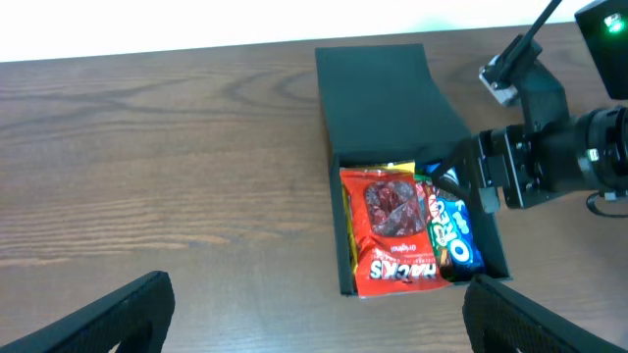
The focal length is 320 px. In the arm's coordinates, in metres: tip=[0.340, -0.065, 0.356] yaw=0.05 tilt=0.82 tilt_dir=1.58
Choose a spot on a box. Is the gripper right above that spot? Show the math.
Box: pixel (393, 123)
Spot straight below the gripper: (301, 296)
Gap right in the picture ~ 0.126 m
Gap up in the picture ~ 0.236 m
Picture right, in the arm's axes = (cos(yaw), sin(yaw)) = (cos(0.05), sin(0.05)) = (0.999, 0.050)
Picture up, in the arm's axes = (-sin(yaw), cos(yaw)) = (-0.050, 0.999)
Move = gap right * picture right + gap up * picture up = 0.126 * (0.999, 0.050) + 0.236 * (-0.050, 0.999) = (0.114, 0.242) m
New position = tip + move = (0.340, -0.065) + (0.114, 0.242) = (0.454, 0.177) m
Length of the move = sqrt(0.114**2 + 0.242**2) = 0.268 m
Lined up (within 0.02 m)? 0.268 >= 0.02, so no
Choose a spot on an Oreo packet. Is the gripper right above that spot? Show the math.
Oreo packet: pixel (456, 253)
Spot straight below the gripper: (301, 296)
Gap right in the picture ~ 0.205 m
Gap up in the picture ~ 0.056 m
Picture right, in the arm's axes = (cos(yaw), sin(yaw)) = (cos(0.05), sin(0.05)) = (0.999, 0.050)
Picture up, in the arm's axes = (-sin(yaw), cos(yaw)) = (-0.050, 0.999)
Move = gap right * picture right + gap up * picture up = 0.205 * (0.999, 0.050) + 0.056 * (-0.050, 0.999) = (0.202, 0.066) m
New position = tip + move = (0.340, -0.065) + (0.202, 0.066) = (0.542, 0.001) m
Length of the move = sqrt(0.202**2 + 0.066**2) = 0.213 m
Lined up (within 0.02 m)? 0.213 >= 0.02, so no
